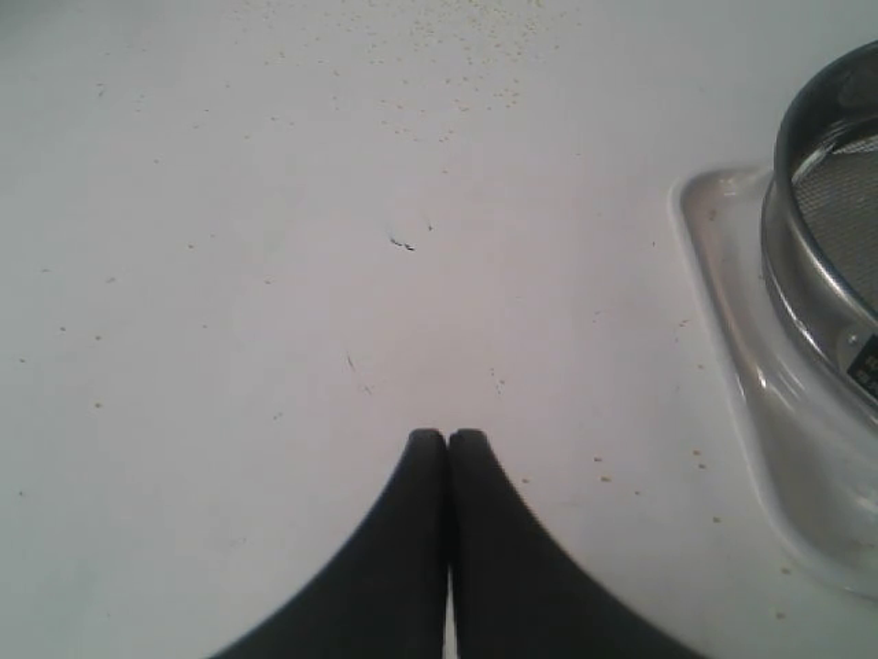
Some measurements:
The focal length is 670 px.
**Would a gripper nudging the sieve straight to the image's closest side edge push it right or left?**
right

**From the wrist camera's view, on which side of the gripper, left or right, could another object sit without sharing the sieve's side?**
left

